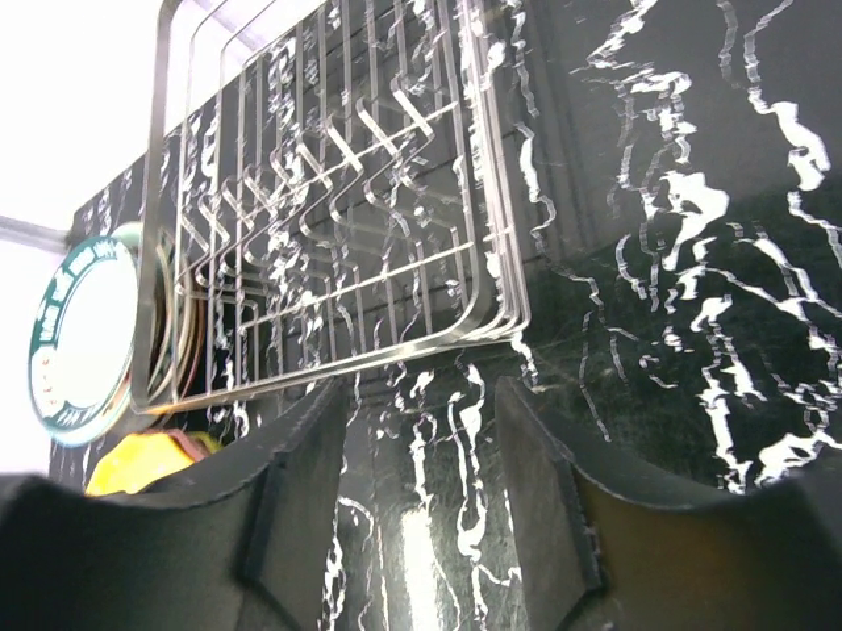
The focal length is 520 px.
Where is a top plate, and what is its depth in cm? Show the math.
Location: (83, 331)
Endpoints: (71, 445), (91, 239)
Size in the image = √((91 - 71)² + (445 - 239)²) = 207 px
True size ≈ 21.0 cm
Depth = focal length × true size / size in the image = 520 × 21.0 / 207 = 52.8 cm
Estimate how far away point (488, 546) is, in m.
0.32
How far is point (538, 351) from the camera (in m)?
0.32
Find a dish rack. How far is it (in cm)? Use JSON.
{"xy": [337, 204], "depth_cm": 46.0}
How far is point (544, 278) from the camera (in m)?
0.33
